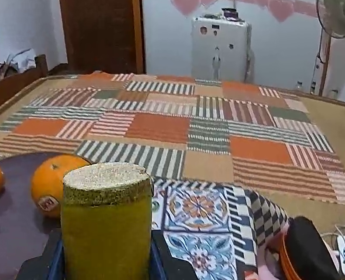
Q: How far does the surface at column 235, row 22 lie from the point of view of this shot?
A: 60.7 inches
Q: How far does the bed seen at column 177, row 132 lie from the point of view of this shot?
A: 31.7 inches
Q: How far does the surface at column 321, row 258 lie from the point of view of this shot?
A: 11.8 inches
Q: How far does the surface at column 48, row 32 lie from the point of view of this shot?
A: 95.7 inches
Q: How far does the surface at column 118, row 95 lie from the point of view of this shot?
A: 41.7 inches
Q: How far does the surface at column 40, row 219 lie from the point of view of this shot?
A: 8.7 inches
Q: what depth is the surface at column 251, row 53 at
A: 77.1 inches
